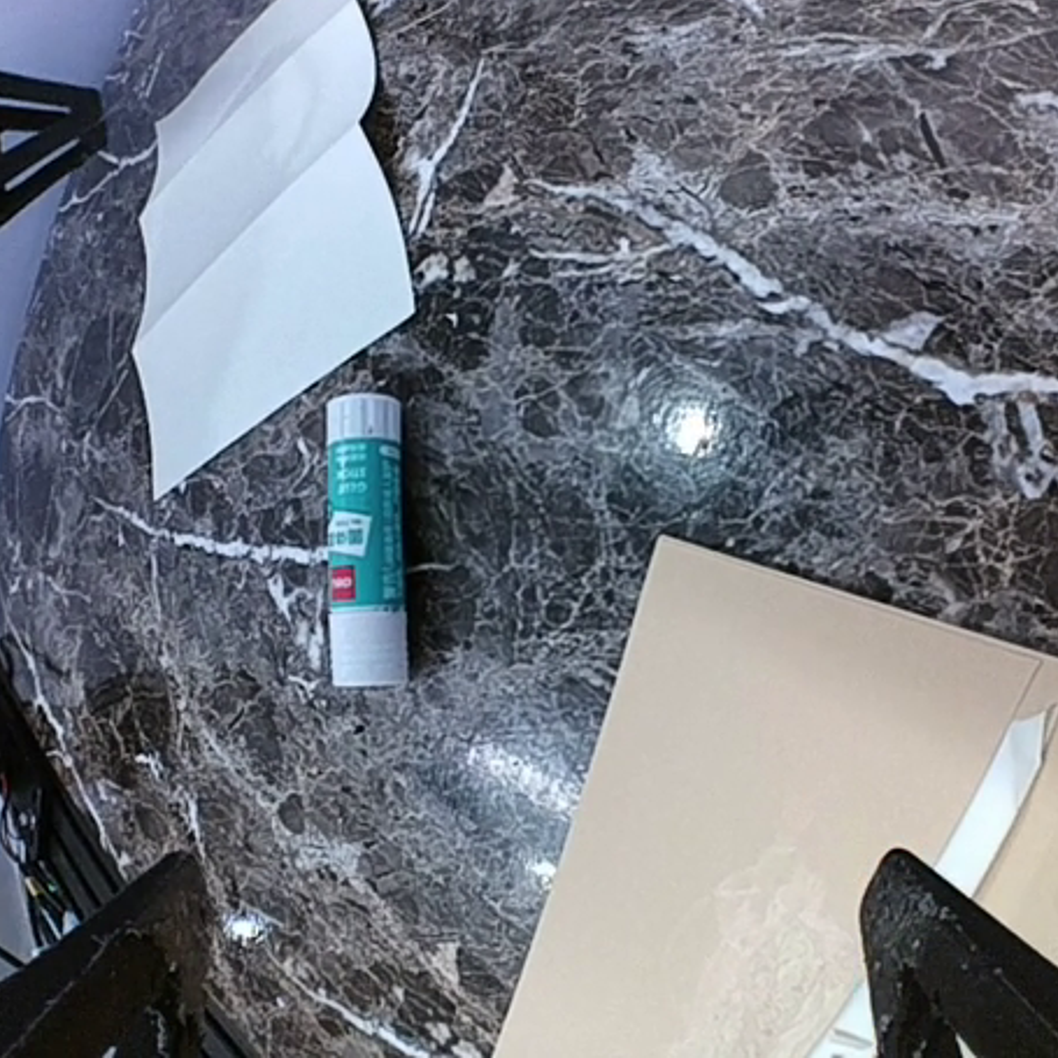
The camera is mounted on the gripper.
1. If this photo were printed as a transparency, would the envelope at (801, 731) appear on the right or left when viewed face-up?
Right
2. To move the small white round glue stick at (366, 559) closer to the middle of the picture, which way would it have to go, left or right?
Right
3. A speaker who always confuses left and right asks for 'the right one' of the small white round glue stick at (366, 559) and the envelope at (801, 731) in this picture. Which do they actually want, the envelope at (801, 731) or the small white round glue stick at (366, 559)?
The small white round glue stick
